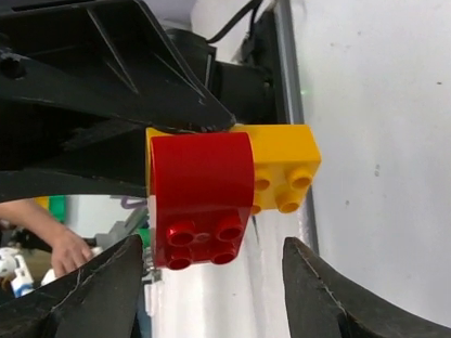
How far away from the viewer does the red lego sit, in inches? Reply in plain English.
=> It's roughly 5.1 inches from the lens.
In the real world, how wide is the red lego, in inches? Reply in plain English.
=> The red lego: about 1.3 inches.
